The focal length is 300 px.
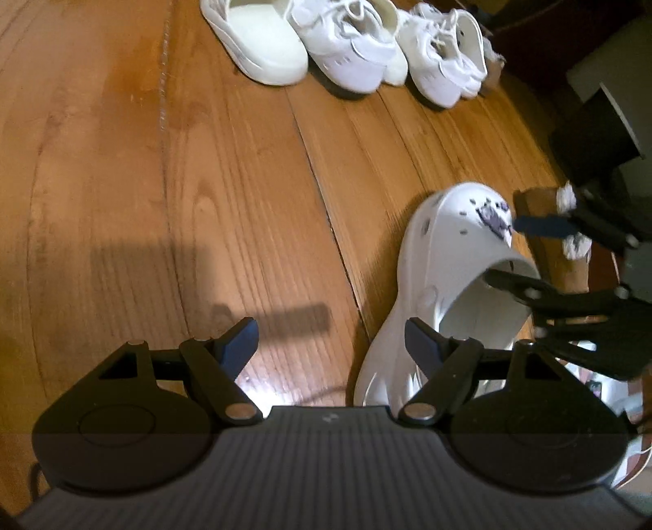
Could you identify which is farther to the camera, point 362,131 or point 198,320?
point 362,131

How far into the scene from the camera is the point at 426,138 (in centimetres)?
37.5

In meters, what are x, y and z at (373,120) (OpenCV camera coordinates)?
(0.053, -0.172, 0.344)

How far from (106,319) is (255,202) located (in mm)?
161

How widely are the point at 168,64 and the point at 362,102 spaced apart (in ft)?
0.802

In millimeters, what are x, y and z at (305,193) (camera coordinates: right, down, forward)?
(-22, -64, 282)

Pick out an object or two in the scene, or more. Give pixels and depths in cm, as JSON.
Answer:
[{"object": "cream quilted slide sandal", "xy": [261, 44], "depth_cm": 27.9}, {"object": "wooden plank floor", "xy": [203, 203], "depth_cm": 24.2}]

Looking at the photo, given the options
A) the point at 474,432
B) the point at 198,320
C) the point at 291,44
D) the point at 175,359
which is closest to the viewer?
the point at 474,432

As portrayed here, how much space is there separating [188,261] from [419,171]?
27.5 cm

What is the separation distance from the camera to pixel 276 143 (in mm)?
286

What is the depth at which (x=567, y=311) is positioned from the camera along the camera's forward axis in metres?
0.130

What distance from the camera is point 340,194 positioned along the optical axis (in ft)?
0.968

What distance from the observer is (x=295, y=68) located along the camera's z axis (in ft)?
0.965

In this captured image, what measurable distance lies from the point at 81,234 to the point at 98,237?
0.019 meters

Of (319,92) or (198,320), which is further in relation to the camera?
(319,92)

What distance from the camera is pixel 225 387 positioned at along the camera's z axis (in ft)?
0.235

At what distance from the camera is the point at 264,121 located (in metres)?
0.288

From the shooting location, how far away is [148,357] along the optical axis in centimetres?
7.9
